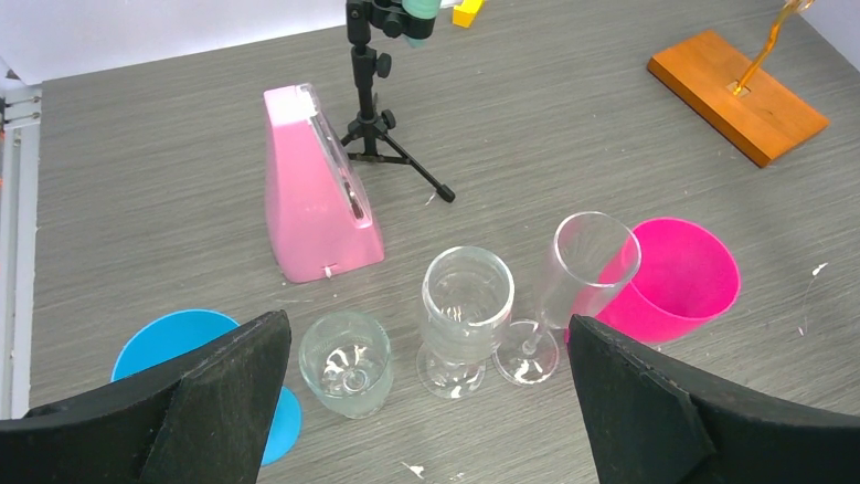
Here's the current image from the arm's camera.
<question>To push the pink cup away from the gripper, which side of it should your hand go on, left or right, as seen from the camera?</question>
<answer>Left.</answer>
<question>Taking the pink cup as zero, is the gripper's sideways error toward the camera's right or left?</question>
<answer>Left.</answer>
